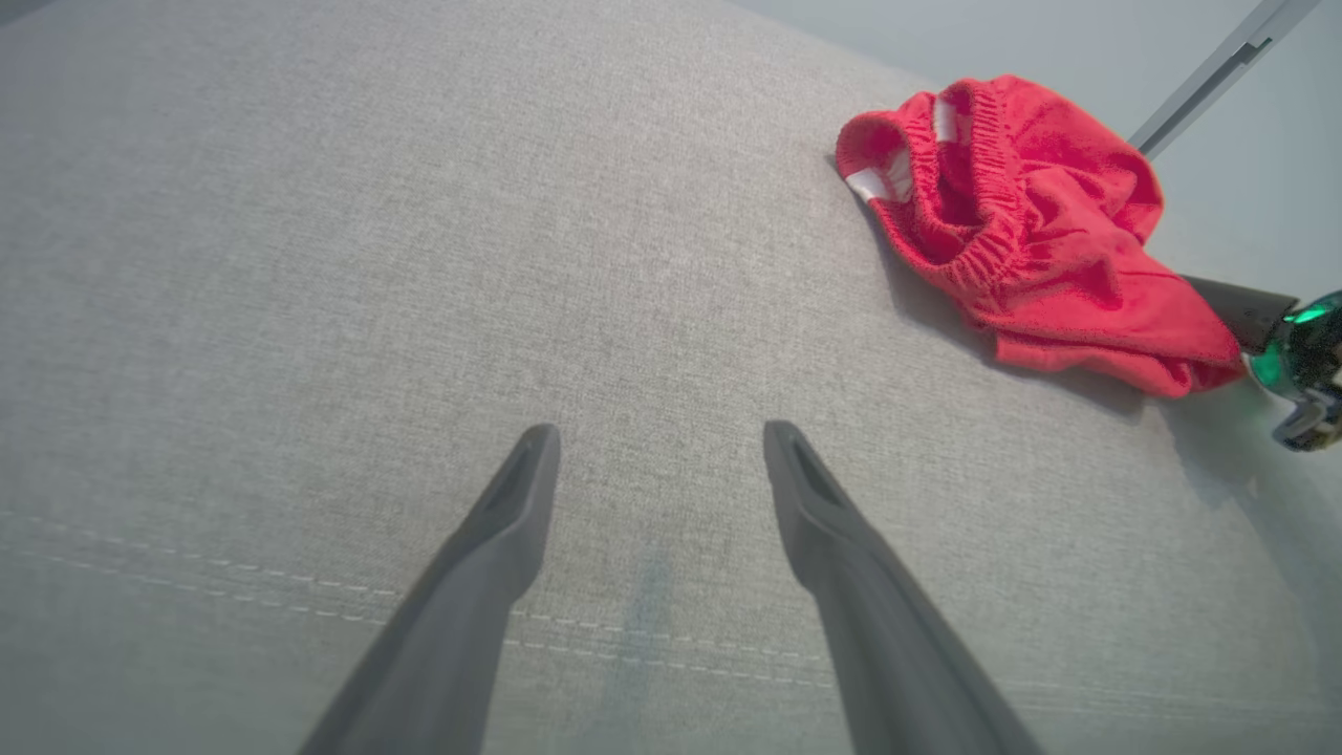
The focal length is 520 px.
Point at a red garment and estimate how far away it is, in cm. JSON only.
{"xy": [1013, 197], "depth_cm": 19.5}
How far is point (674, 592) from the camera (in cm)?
13.6
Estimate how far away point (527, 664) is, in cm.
12.1
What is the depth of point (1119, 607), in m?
0.177
